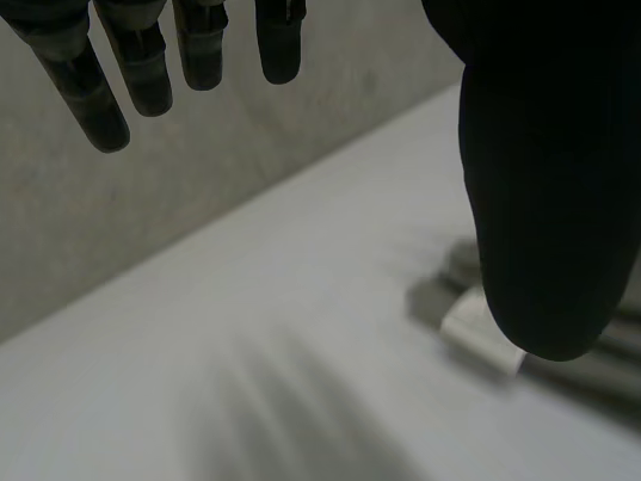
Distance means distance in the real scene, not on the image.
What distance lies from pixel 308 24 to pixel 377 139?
0.193m

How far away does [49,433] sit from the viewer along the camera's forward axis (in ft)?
1.140

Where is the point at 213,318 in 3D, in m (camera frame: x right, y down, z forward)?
(-0.097, 0.070, 0.417)

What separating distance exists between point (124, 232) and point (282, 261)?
0.960 feet

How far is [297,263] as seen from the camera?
44.4cm

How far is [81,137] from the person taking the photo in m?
0.587

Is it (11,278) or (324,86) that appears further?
(324,86)

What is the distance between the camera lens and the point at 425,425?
0.779ft

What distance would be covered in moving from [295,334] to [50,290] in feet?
1.421

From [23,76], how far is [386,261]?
0.489m

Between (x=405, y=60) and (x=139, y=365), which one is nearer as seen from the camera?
(x=139, y=365)

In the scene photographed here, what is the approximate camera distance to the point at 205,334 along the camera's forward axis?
15.61 inches

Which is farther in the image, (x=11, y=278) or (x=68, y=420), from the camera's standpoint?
(x=11, y=278)

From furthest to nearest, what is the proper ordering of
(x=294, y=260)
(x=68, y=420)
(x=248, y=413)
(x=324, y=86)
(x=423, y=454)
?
1. (x=324, y=86)
2. (x=294, y=260)
3. (x=68, y=420)
4. (x=248, y=413)
5. (x=423, y=454)

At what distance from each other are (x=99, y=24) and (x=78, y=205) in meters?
0.227

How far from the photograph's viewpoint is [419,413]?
0.245m

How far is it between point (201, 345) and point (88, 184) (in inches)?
13.46

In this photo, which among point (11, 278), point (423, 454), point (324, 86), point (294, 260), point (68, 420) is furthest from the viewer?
point (324, 86)

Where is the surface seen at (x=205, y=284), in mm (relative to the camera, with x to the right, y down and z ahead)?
(-122, 47, 491)

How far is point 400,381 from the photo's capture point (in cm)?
26.9

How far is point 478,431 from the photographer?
8.90 inches

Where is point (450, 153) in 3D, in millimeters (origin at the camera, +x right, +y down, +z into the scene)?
(145, -97, 537)

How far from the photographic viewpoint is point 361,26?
0.727m
